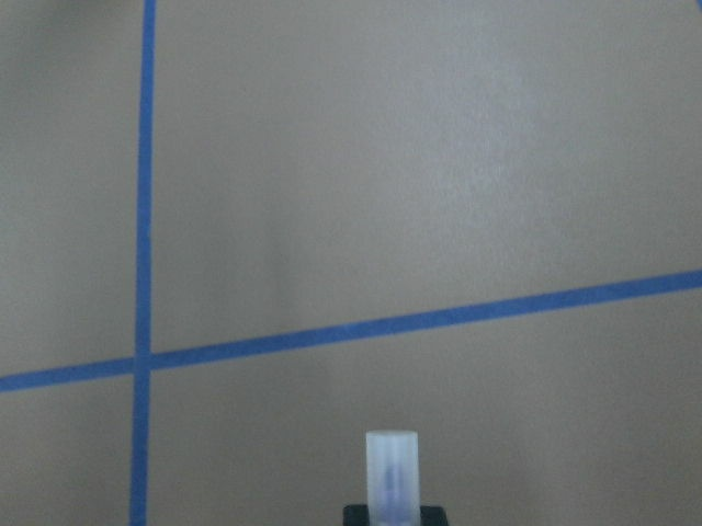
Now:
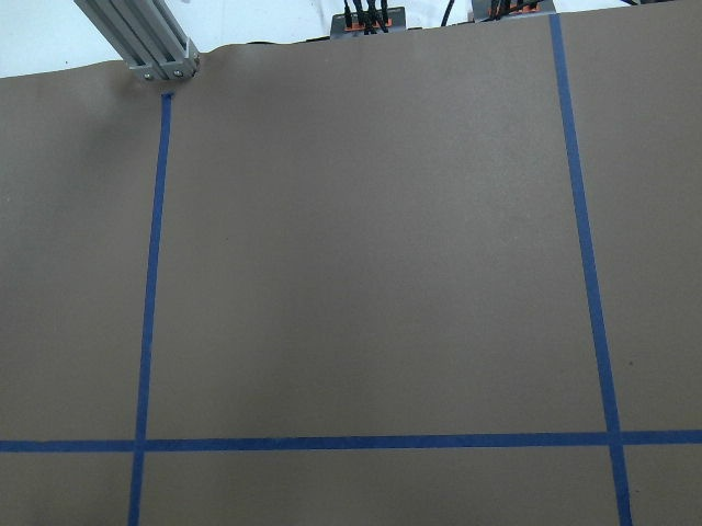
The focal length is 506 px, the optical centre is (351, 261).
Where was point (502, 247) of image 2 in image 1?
[612, 56]
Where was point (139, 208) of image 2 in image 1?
[125, 76]
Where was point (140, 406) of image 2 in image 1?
[139, 309]
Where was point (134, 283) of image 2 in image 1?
[122, 160]
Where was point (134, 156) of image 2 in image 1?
[115, 22]
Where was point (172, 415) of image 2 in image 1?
[187, 316]
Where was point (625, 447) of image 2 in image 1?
out of view
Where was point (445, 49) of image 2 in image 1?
out of view
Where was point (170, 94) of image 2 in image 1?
out of view
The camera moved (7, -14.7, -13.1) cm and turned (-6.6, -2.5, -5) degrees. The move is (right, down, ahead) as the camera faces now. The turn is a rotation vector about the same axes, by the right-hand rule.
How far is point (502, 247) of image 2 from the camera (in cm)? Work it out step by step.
Same point in image 1: (612, 56)
Lens distortion: small
Corrected for the turn = (612, 56) rotated by (6.6, 2.5, 5) degrees = (677, 5)
Disparity in y = 5 − 247 = -242 px
Pixels from centre = 5 − 261 = -256 px
Depth = (focal length × move down − pixels from centre × move ahead) ÷ disparity = (506 × (-14.7) − (-256) × (-13.1)) ÷ (-242) = (-7438.2 − 3353.6) ÷ (-242) = -10791.8 ÷ (-242) = 44.6 cm
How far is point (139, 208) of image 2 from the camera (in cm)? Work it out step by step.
Same point in image 1: (125, 76)
Lens distortion: small
Corrected for the turn = (125, 76) rotated by (6.6, 2.5, 5) degrees = (160, -8)
Disparity in y = -8 − 208 = -216 px
Pixels from centre = -8 − 261 = -269 px
Depth = (focal length × move down − pixels from centre × move ahead) ÷ disparity = (506 × (-14.7) − (-269) × (-13.1)) ÷ (-216) = (-7438.2 − 3523.9) ÷ (-216) = -10962.1 ÷ (-216) = 50.8 cm
